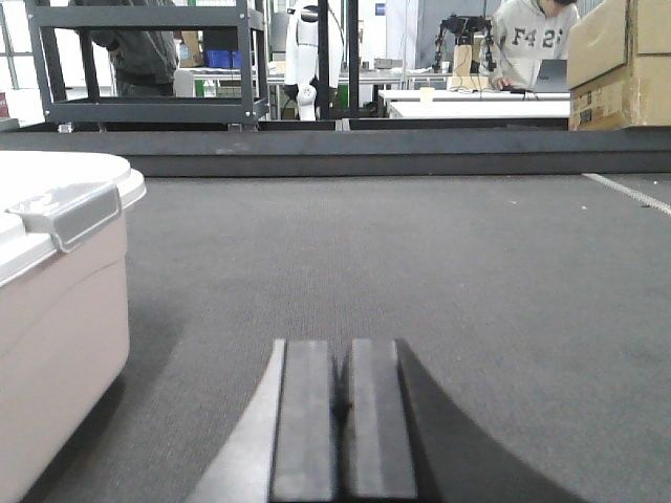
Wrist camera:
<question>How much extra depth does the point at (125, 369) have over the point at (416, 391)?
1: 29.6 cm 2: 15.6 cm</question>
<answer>1: 29.6 cm</answer>
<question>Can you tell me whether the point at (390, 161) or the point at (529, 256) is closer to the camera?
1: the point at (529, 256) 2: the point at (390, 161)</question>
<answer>1: the point at (529, 256)</answer>
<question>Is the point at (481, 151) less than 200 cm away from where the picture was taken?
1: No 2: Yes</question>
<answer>2: Yes</answer>
